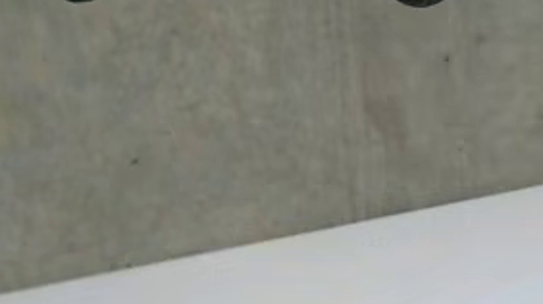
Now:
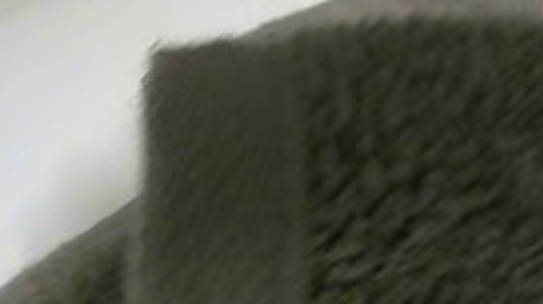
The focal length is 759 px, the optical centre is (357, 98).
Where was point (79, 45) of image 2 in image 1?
out of view
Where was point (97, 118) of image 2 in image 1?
out of view
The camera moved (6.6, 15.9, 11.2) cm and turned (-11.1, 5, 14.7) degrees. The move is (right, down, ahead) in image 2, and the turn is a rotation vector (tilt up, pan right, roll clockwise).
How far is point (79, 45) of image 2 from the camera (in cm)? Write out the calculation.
Same point in image 1: out of view, so can't triangulate
Depth: about 41.5 cm
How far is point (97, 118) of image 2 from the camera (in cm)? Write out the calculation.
Same point in image 1: out of view, so can't triangulate
Depth: about 34.0 cm
